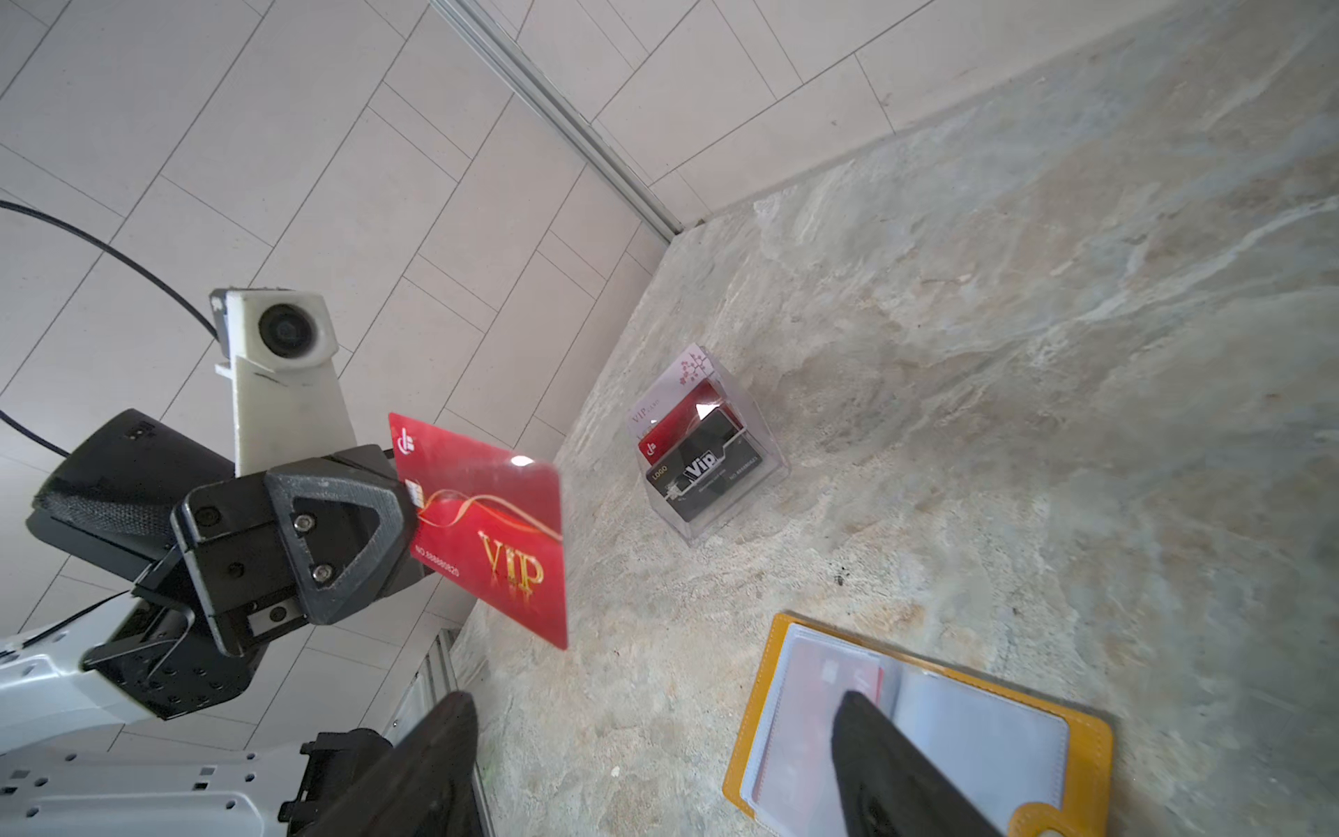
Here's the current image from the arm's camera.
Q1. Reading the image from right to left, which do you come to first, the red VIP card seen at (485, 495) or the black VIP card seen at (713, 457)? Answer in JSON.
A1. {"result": "the black VIP card"}

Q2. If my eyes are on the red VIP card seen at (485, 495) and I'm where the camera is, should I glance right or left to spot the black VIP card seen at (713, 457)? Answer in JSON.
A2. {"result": "right"}

